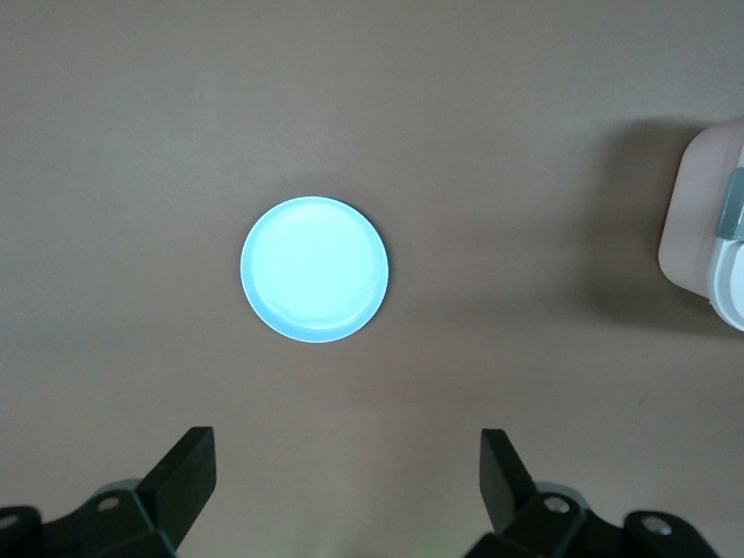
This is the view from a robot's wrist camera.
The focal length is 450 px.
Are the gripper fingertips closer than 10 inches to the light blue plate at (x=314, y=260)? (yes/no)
no

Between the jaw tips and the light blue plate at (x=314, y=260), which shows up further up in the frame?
the light blue plate at (x=314, y=260)

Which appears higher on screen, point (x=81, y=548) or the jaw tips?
the jaw tips

